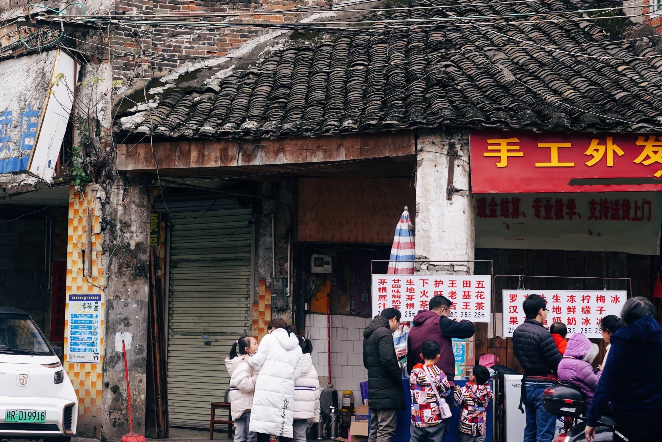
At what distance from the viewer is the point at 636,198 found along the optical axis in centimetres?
1516

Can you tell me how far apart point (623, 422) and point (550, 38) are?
9026 millimetres

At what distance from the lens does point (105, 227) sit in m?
14.7

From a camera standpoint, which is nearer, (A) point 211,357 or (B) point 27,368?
(B) point 27,368

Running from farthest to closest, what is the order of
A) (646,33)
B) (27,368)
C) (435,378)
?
(646,33)
(27,368)
(435,378)

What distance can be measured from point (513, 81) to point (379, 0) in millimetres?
3485

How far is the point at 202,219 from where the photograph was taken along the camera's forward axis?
16822mm

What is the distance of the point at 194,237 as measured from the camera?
16949 mm

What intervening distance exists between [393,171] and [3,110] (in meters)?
5.76

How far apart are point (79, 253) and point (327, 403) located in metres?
4.11

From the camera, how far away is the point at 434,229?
12949 millimetres

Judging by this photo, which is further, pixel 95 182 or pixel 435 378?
pixel 95 182

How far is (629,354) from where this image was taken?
7.44 metres

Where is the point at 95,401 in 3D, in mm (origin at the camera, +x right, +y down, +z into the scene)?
(-3196, 2450, 14570)

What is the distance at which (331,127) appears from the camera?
1311 centimetres

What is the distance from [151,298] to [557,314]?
599 cm

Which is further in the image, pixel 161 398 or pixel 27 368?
pixel 161 398

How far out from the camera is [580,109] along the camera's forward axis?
12912 millimetres

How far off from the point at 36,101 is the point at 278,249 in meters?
4.06

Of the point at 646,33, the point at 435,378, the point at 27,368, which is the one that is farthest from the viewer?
the point at 646,33

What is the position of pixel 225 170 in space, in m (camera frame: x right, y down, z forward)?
(-1.41, -0.68, 14.35)

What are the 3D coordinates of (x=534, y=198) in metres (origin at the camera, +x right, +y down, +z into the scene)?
(2.83, -0.31, 14.98)

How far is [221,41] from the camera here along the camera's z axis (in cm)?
1573
